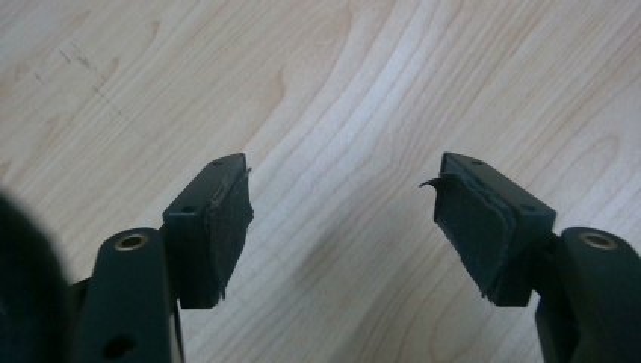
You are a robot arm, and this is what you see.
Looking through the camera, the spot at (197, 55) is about 18.4 centimetres away.
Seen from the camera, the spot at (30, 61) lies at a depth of 21.4 centimetres.
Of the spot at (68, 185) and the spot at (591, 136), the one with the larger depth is the spot at (68, 185).
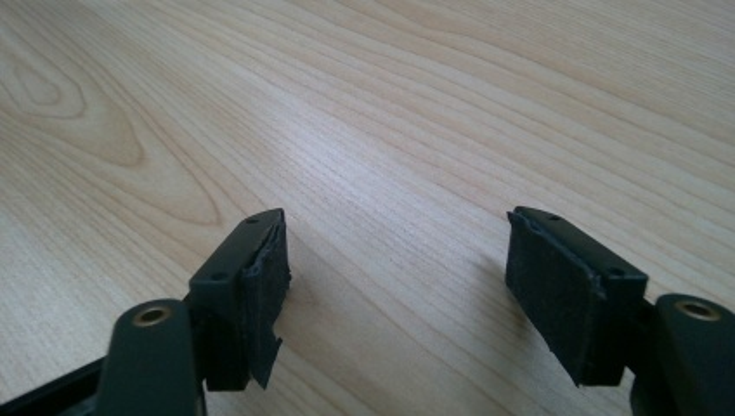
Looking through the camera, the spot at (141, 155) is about 13.0 centimetres away.
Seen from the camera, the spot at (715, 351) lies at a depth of 5.2 centimetres.
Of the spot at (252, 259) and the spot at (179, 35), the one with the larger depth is the spot at (179, 35).
